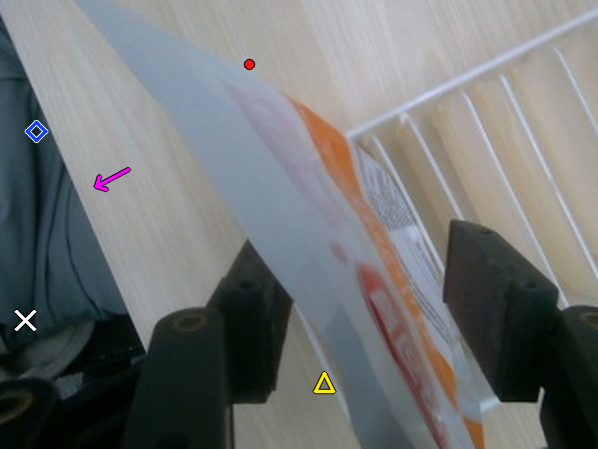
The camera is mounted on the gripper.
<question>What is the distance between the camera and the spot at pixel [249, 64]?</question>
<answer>Roughly 272 mm from the viewpoint.</answer>
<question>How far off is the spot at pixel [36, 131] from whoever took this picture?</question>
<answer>351 mm.</answer>
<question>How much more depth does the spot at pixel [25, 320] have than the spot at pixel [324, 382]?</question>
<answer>The spot at pixel [25, 320] is 99 mm farther back.</answer>
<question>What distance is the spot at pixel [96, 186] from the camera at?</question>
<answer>It's 289 mm away.</answer>
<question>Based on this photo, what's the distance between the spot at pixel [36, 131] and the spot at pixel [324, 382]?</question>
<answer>305 mm or so.</answer>
